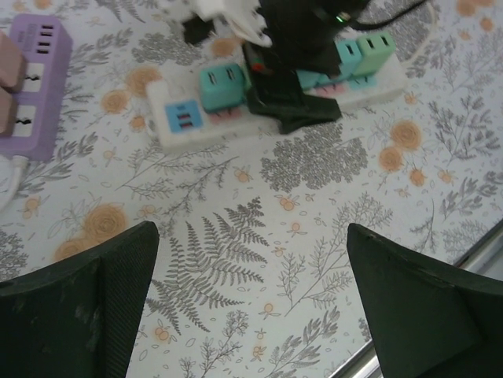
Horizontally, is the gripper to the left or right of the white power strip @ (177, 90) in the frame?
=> right
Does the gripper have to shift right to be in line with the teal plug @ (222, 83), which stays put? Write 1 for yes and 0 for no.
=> 0
